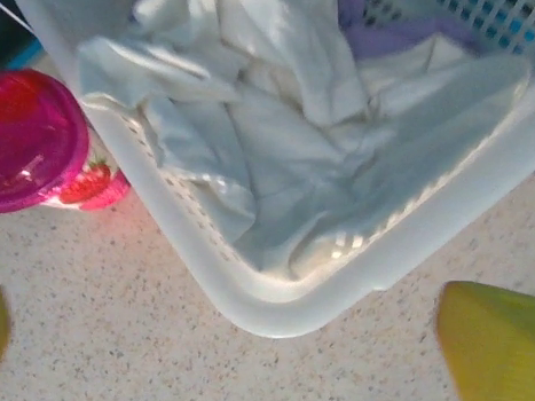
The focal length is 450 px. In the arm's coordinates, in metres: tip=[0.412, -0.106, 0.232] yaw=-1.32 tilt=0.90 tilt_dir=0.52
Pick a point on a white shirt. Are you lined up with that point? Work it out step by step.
White shirt: at (270, 89)
Spot straight below the gripper: (306, 315)
Gap right in the image ≈ -0.018 m
Gap up in the image ≈ 0.139 m
Image right, in the arm's axes = (cos(yaw), sin(yaw)) = (cos(-1.32), sin(-1.32)) = (0.248, -0.969)
Image up, in the arm's axes = (-sin(yaw), cos(yaw)) = (0.969, 0.248)
Move = gap right × image right + gap up × image up = -0.018 × (0.248, -0.969) + 0.139 × (0.969, 0.248) = (0.130, 0.052) m
New position = tip + move = (0.412, -0.106) + (0.130, 0.052) = (0.542, -0.054) m
Distance to move = √(0.130² + 0.052²) = 0.140 m
Lined up (within 0.02 m)? 0.140 ≥ 0.02, so no
